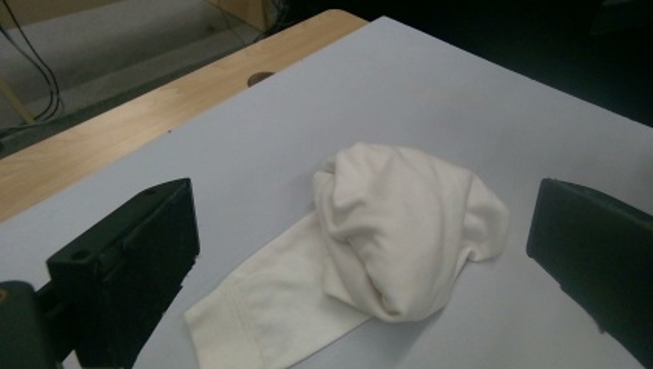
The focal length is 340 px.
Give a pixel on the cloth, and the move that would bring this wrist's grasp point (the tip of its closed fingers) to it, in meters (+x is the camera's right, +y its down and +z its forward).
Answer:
(393,237), offset (0.031, 0.031, 0.094)

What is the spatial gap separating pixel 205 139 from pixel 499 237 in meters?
0.290

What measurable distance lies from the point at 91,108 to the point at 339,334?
1.579 m

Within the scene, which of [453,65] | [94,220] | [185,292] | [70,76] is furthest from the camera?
[70,76]

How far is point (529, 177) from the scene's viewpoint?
34.4 cm

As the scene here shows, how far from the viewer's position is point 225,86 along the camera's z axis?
43.7cm

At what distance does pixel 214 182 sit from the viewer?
312 mm

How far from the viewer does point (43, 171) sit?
1.080 feet

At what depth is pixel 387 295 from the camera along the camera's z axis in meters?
0.198

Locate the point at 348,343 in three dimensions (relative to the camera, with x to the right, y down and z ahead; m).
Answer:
(0.015, 0.110, 0.231)

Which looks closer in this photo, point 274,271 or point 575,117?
point 274,271

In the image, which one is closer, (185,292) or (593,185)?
(185,292)

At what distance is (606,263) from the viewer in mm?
70

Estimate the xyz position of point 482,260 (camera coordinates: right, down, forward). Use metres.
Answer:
(0.131, 0.064, 0.279)

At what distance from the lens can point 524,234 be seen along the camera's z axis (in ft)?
0.981

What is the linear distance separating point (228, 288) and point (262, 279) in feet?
0.084

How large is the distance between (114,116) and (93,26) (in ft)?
6.130

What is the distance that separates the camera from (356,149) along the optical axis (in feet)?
0.861
